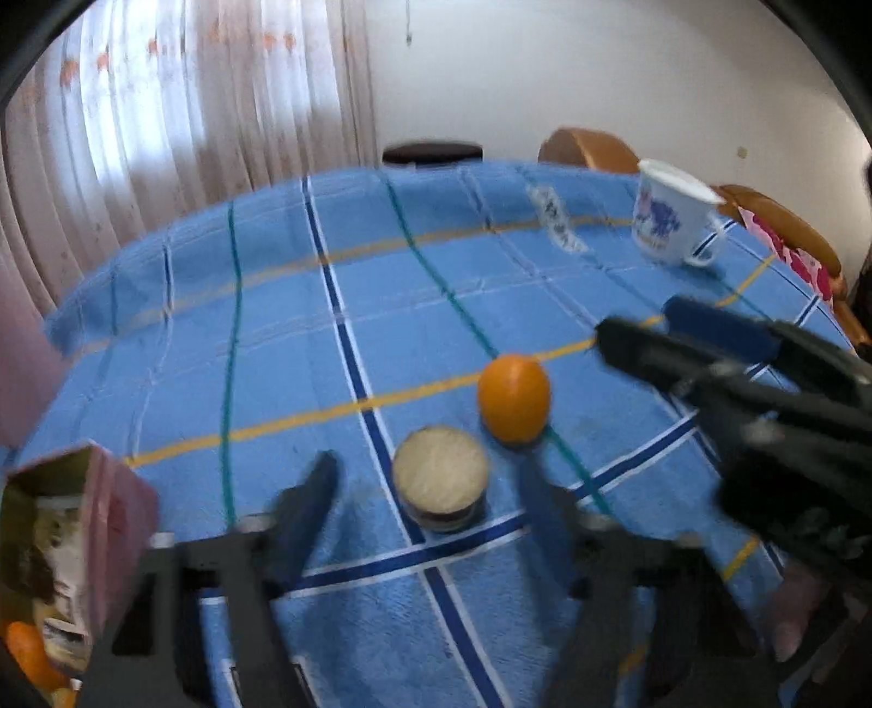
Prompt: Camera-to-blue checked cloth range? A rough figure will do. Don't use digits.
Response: Ninety-eight millimetres

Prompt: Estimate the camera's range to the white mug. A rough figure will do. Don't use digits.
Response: Two hundred thirty-five millimetres

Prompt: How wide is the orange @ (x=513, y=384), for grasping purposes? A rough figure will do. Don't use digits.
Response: Thirty-three millimetres

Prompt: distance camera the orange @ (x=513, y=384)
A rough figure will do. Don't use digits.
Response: One hundred thirty-nine millimetres

